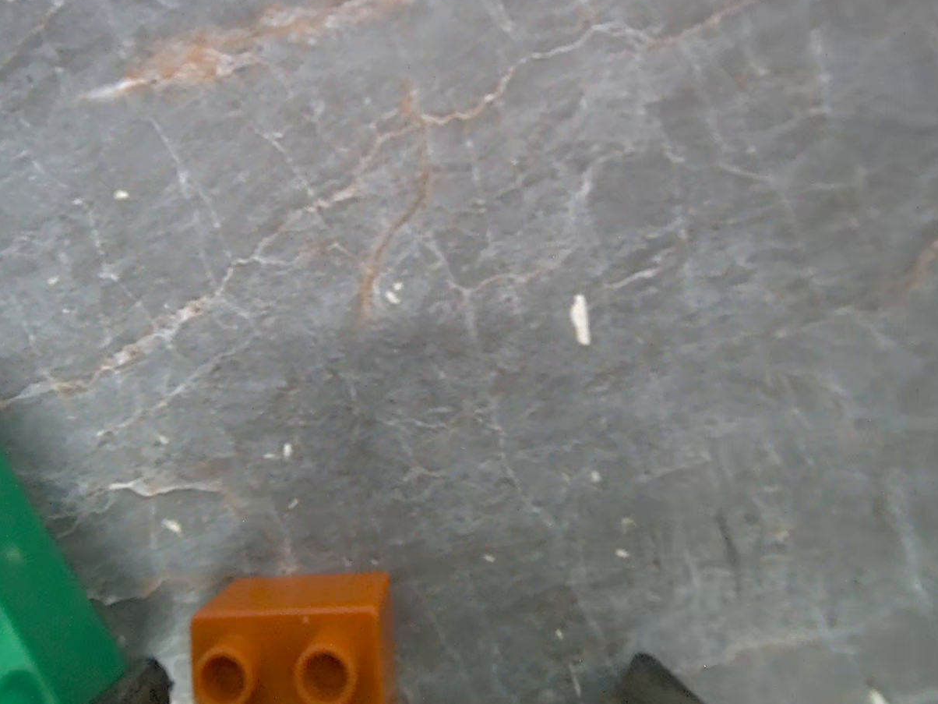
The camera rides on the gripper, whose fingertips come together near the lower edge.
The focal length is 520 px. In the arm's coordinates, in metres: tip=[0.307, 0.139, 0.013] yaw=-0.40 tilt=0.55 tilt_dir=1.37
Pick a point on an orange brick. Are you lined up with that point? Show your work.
Orange brick: pixel (294, 694)
Where the gripper would land: (398, 681)
Offset right in the image: about -0.015 m
Offset up in the image: about 0.003 m
Image right, in the arm's axes = (cos(yaw), sin(yaw)) = (cos(-0.40), sin(-0.40)) = (0.921, -0.389)
Image up, in the arm's axes = (-sin(yaw), cos(yaw)) = (0.389, 0.921)
Move = offset right * image right + offset up * image up = -0.015 * (0.921, -0.389) + 0.003 * (0.389, 0.921) = (-0.013, 0.009) m
Target = tip + move = (0.307, 0.139) + (-0.013, 0.009) = (0.294, 0.148) m
Distance to move = sqrt((-0.013)^2 + 0.009^2) = 0.016 m
Lined up (within 0.02 m)? 0.016 < 0.02, so yes
